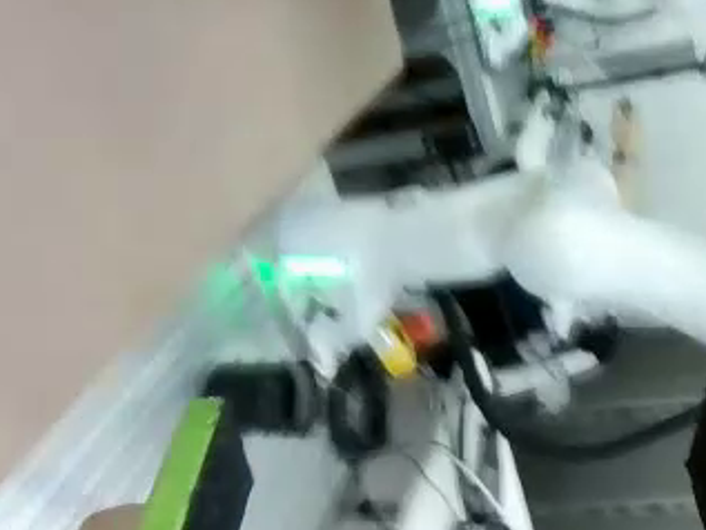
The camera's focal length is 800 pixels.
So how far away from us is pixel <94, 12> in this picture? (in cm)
Its depth is about 51.1 cm.
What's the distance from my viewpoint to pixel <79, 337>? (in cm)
Around 47.4 cm.
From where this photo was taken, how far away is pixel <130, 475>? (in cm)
I'd estimate 74.7 cm.
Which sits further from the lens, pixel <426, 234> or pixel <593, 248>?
Pixel <426, 234> sits farther back.
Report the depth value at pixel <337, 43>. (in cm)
Close to 87.1 cm.
